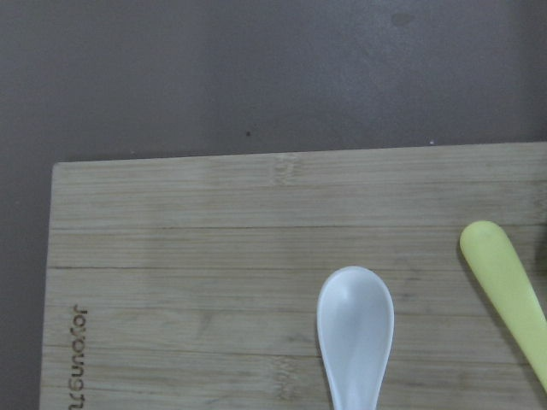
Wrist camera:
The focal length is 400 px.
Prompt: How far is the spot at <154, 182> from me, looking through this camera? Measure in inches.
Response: 9.1 in.

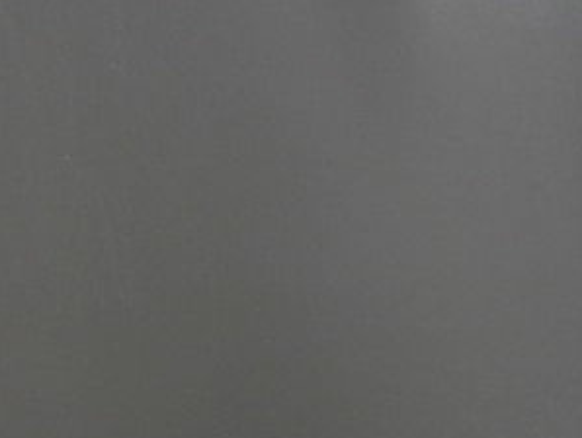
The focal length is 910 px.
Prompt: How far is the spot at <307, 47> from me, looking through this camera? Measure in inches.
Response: 16.1 in.

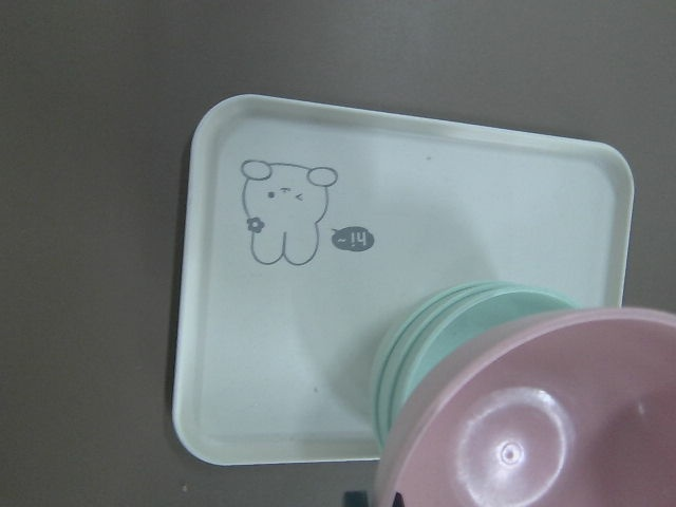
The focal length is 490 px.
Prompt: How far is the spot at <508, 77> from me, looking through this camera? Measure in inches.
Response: 13.2 in.

